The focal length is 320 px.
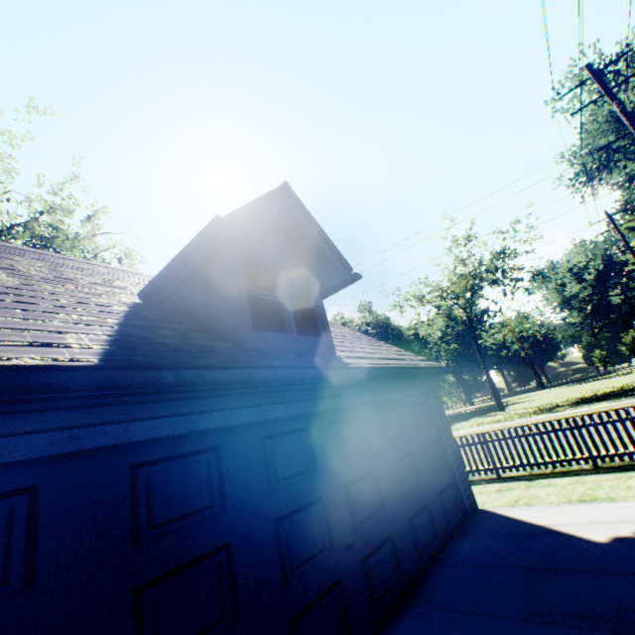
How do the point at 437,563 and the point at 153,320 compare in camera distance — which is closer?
the point at 153,320

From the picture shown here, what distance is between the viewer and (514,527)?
6156 millimetres

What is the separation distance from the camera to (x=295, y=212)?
598 cm

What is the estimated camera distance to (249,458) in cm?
367

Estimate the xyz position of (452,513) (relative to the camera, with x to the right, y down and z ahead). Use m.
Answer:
(2.88, 4.17, 6.75)

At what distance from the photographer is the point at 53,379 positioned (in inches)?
87.5

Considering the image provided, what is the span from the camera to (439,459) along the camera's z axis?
7242mm

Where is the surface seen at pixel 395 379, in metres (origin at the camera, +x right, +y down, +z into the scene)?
(1.73, 1.38, 7.07)

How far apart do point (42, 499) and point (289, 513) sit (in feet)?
8.01

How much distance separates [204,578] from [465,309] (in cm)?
4094

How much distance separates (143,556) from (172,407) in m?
1.21

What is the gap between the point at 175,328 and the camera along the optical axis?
4398 mm

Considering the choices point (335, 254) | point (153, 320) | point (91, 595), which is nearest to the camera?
point (91, 595)

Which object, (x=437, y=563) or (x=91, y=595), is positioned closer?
(x=91, y=595)

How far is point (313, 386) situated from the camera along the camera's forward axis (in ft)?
16.1

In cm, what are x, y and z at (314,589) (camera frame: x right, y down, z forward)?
(-4, 311, 363)

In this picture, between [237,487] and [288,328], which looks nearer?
[237,487]

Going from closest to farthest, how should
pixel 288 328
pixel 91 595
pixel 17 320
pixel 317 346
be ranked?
pixel 91 595 < pixel 17 320 < pixel 288 328 < pixel 317 346

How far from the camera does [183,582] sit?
273cm

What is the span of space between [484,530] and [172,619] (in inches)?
242

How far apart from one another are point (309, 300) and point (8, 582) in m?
5.21

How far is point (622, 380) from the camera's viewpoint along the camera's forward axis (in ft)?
125

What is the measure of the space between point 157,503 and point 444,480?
628 cm
